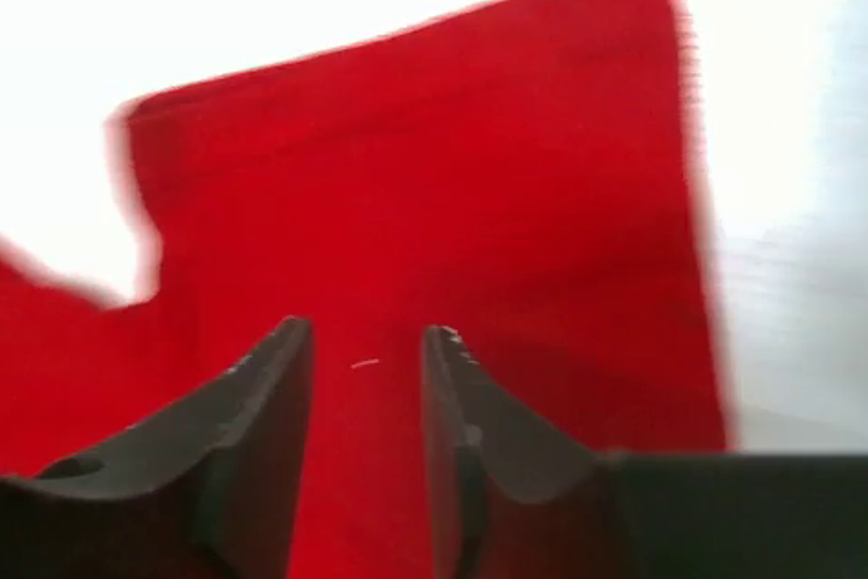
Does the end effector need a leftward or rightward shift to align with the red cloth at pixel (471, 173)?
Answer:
right
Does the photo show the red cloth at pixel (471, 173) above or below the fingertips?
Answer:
Above
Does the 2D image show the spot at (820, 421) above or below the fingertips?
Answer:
Below
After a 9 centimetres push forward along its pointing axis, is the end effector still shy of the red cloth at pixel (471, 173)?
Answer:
No
